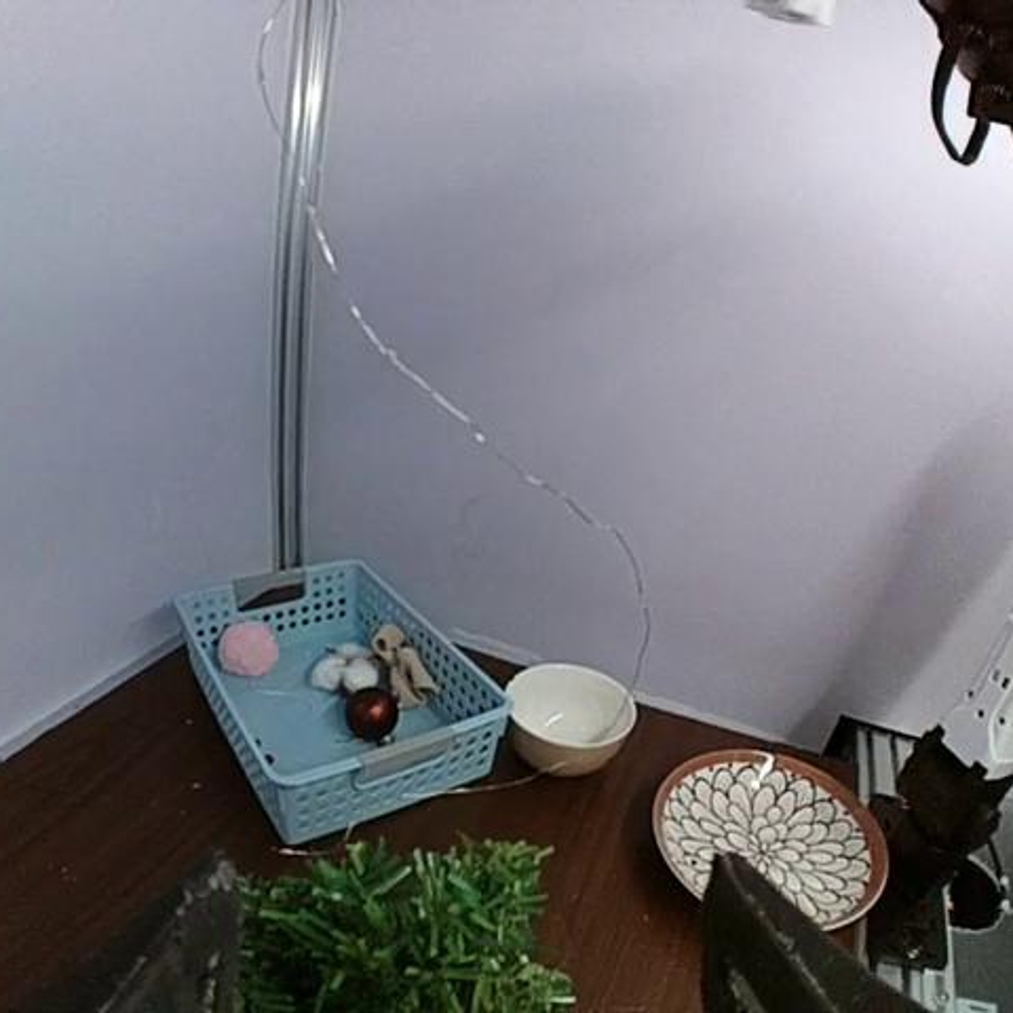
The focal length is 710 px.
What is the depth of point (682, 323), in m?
0.643
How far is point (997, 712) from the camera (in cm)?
38.9
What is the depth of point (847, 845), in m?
0.502
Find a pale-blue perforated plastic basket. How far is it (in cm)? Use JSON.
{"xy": [323, 781], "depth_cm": 47.5}
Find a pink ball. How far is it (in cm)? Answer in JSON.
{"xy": [247, 648], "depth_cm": 67.2}
